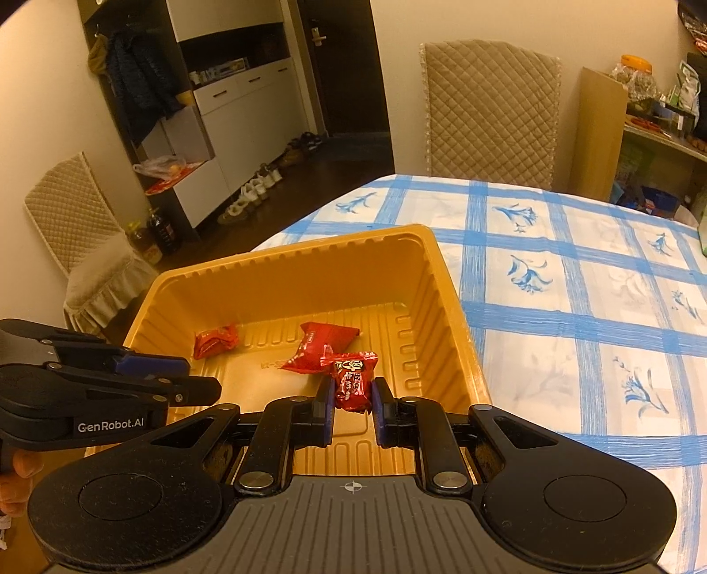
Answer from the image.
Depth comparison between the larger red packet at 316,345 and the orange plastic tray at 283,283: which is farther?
orange plastic tray
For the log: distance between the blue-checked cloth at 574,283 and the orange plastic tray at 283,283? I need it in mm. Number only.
290
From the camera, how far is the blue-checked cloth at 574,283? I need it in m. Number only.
0.284
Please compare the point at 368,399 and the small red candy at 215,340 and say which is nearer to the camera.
point at 368,399
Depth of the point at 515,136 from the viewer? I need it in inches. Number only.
32.8
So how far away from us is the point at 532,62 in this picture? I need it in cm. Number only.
65.6
